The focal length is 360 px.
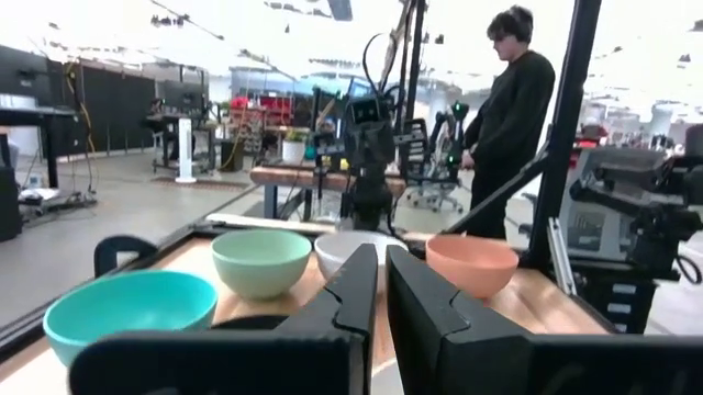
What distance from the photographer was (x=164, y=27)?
489.1 centimetres

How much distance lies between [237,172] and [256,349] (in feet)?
18.797

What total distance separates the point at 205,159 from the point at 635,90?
5.716 metres

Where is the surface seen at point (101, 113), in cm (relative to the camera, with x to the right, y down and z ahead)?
(-334.5, -115.3, 467.1)

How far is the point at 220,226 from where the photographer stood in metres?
0.805

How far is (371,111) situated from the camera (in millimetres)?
588

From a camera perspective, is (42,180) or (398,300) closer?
(398,300)

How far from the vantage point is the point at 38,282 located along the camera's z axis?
2.167 m

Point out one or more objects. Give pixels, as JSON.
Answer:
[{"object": "person", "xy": [511, 110]}]

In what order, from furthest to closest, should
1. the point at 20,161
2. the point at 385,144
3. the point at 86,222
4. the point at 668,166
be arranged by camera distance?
the point at 20,161 > the point at 86,222 > the point at 668,166 > the point at 385,144

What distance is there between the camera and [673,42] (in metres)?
3.937

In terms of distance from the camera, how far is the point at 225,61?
16.407 ft

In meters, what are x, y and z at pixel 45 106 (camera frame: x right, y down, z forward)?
(-3.099, -0.940, 3.538)

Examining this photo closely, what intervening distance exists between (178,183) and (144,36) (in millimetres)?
2115

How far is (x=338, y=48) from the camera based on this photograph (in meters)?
4.718

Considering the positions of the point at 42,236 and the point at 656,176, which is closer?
the point at 656,176

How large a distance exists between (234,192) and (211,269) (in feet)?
14.104

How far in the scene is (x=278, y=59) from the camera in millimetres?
4898
